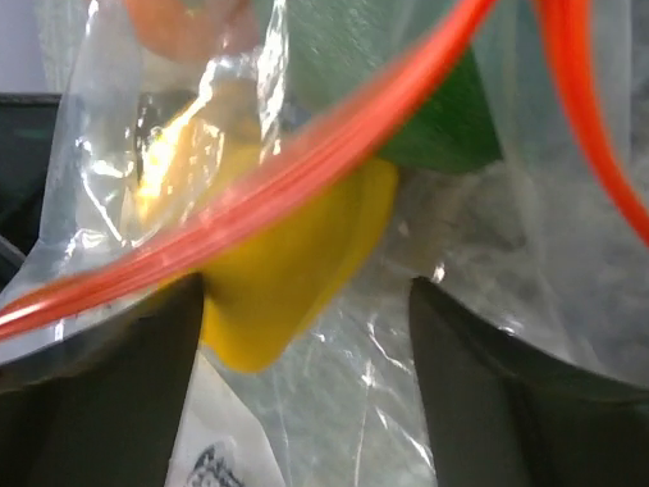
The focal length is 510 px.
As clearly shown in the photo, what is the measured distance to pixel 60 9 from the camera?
1.412ft

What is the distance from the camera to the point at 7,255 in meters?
0.158

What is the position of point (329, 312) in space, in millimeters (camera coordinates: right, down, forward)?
(2, 31, 230)

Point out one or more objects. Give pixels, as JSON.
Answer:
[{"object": "orange-red zip strip", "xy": [287, 182]}]

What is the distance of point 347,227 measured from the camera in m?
0.149

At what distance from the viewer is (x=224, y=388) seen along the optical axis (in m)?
0.345

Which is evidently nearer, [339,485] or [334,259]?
[334,259]

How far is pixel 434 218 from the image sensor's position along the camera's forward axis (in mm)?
168

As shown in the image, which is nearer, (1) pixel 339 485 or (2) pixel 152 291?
(2) pixel 152 291

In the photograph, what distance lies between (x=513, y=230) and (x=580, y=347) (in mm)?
37

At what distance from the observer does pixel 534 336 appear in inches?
5.92

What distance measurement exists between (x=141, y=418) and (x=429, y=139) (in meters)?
0.095

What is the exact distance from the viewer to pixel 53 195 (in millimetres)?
166

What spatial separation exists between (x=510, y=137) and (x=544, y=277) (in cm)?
4.0

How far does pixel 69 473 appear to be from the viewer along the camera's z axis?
0.075 m

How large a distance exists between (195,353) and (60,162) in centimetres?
8.1

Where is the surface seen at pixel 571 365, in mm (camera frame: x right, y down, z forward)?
(41, 20, 84)

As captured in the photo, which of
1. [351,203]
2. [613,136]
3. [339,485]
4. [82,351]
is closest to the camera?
[82,351]
